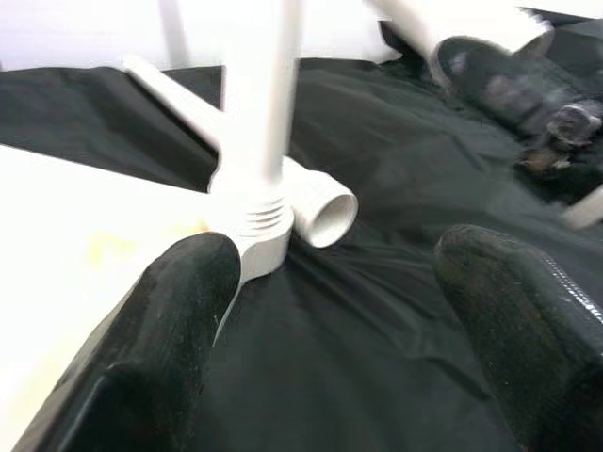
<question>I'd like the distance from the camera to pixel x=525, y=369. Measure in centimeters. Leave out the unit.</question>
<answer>6.6</answer>
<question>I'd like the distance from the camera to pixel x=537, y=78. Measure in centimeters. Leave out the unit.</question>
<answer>14.8</answer>
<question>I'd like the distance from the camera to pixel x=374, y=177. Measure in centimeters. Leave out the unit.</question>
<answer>31.6</answer>
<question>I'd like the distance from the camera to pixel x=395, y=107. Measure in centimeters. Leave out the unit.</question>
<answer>44.7</answer>
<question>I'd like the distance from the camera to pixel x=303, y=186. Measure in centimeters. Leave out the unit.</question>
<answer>22.2</answer>
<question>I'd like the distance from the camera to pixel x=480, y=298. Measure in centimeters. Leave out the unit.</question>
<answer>7.9</answer>
